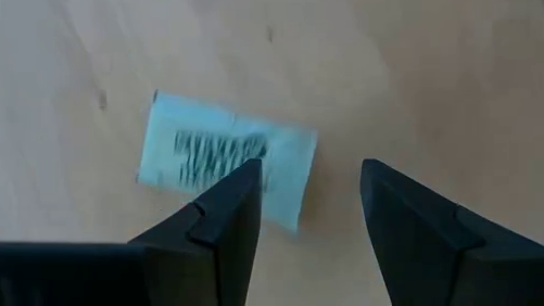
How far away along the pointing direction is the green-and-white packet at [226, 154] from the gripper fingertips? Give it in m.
About 0.016 m, forward only.
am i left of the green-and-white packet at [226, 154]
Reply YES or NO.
NO
